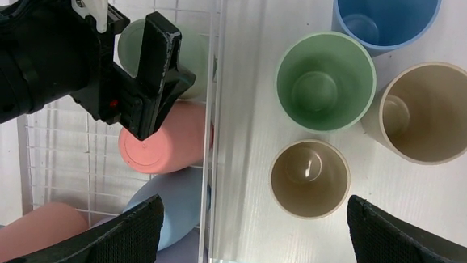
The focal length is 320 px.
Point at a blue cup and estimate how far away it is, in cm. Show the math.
Location: (178, 188)
Opposite edges: (153, 178), (193, 226)
Apparent size = √((193 − 153)² + (226 − 178)²) = 62 px
Real size ≈ 6.7 cm
Depth = focal length × real size ÷ apparent size = 320 × 6.7 ÷ 62 = 34.6 cm
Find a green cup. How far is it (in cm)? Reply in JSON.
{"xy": [326, 78], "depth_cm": 39.1}
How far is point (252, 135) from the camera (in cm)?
41.1
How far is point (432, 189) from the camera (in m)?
0.396
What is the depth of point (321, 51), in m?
0.320
